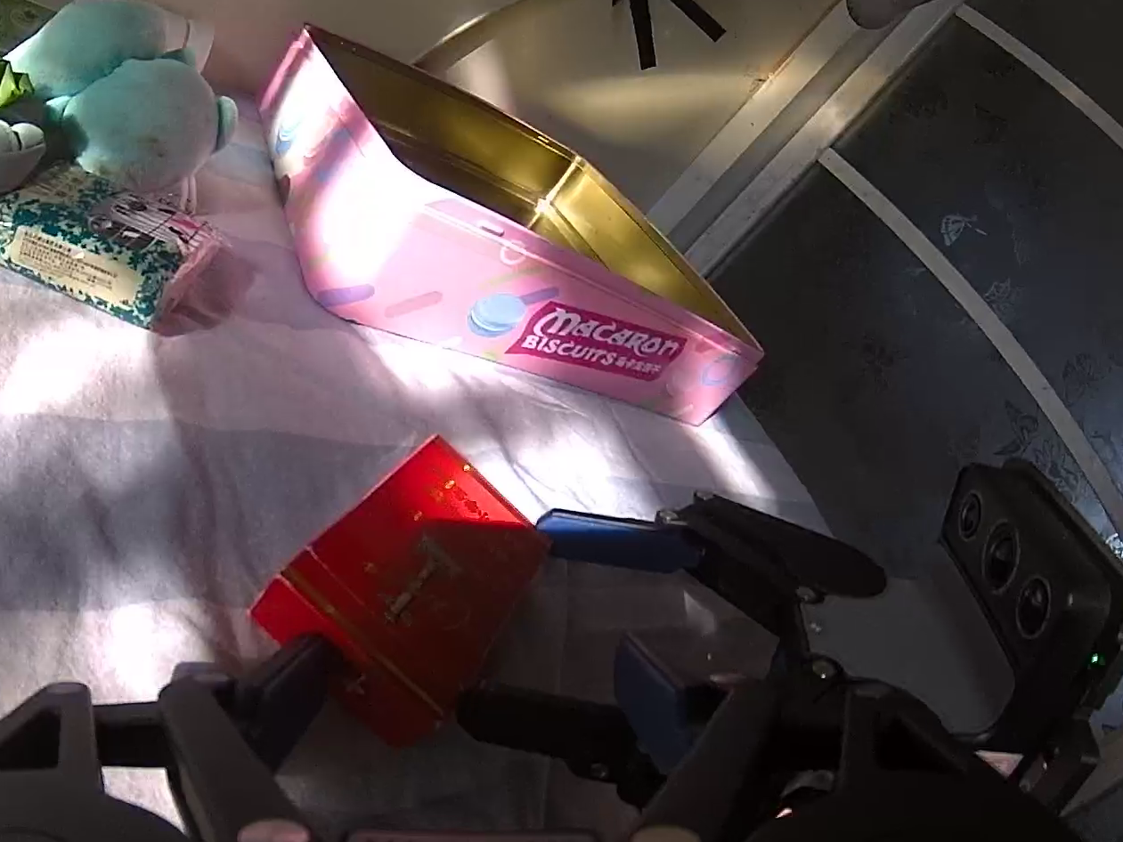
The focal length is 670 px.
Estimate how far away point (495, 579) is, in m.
0.194
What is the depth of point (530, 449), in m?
0.289
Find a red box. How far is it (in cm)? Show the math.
Location: (410, 611)
Endpoints: (337, 519), (486, 658)
Size in pixels = sqrt((486 - 337)**2 + (658 - 519)**2) = 204 px
Physical size ~ 5.3 cm
Depth = focal length * physical size / size in pixels = 670 * 5.3 / 204 = 17.4 cm
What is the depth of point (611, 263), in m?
0.542
